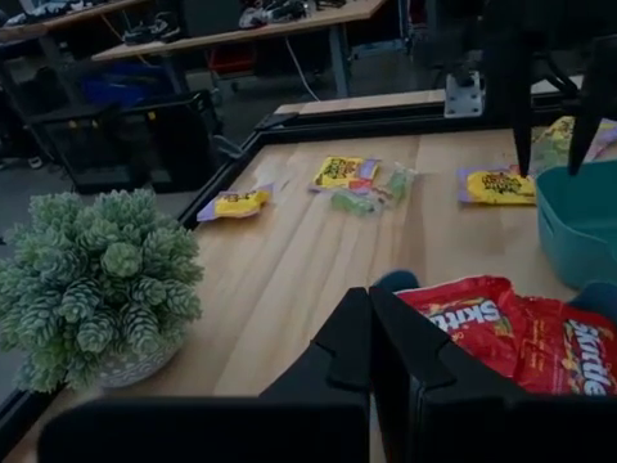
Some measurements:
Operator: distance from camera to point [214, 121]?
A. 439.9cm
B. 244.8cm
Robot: B
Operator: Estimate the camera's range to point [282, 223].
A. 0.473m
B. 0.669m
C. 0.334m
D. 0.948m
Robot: A
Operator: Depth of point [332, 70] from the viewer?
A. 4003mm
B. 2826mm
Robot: B
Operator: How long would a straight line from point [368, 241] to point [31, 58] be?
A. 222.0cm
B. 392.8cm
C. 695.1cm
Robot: B
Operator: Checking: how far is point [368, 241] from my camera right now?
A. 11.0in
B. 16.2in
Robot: B
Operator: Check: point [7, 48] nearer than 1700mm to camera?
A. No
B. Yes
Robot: A
